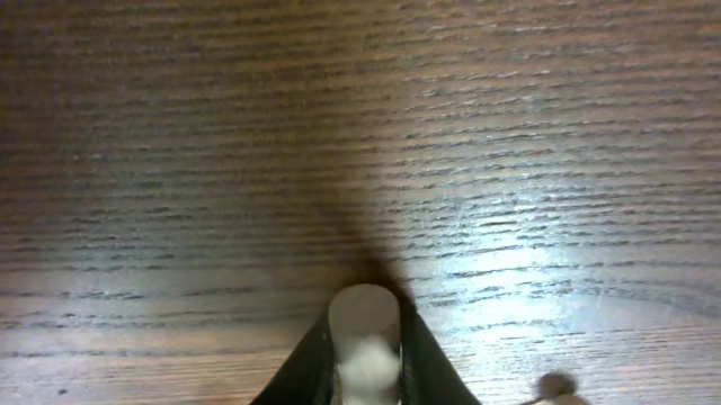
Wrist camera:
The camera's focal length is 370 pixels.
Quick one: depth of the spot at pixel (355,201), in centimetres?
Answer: 8.0
